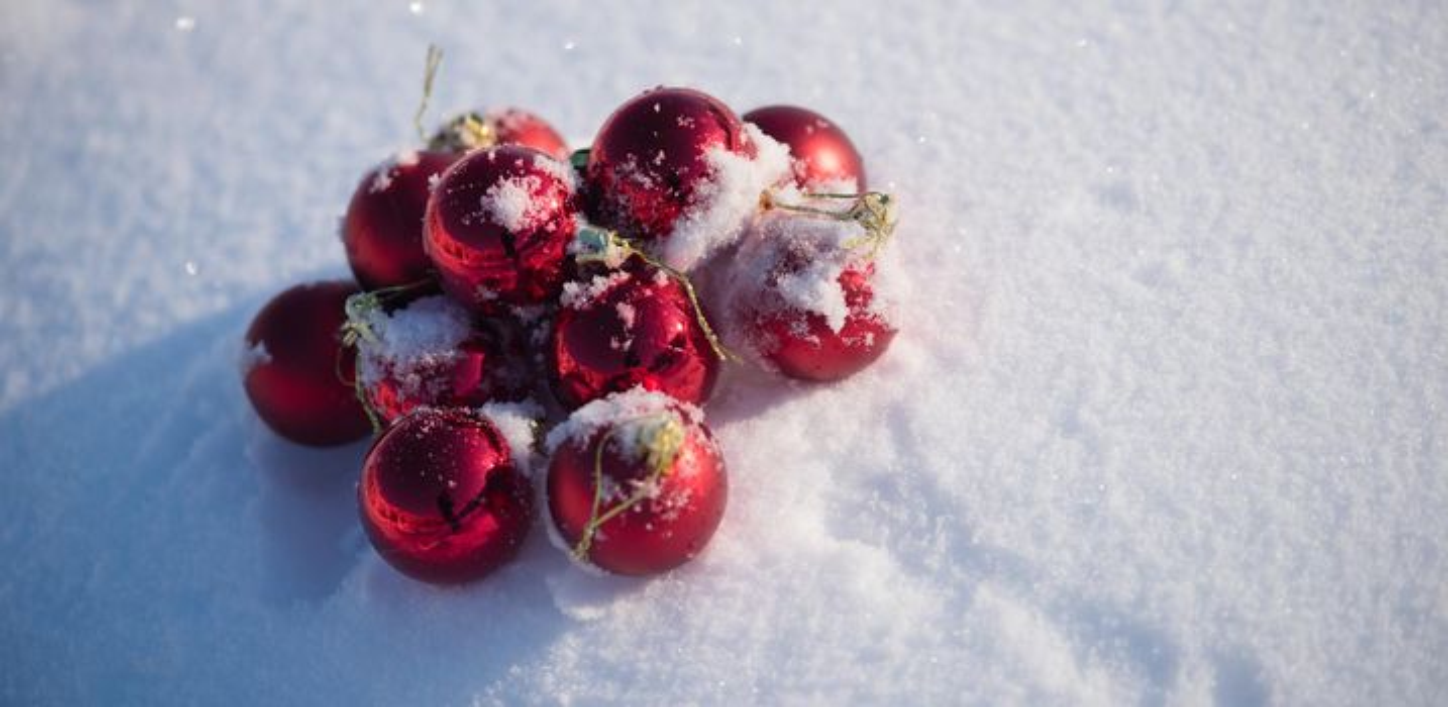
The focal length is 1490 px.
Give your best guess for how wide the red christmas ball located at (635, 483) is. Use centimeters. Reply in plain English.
It's about 5.9 cm across.
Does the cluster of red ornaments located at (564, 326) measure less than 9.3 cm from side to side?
no
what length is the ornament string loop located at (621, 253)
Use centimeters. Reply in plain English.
Probably 6.9 cm.
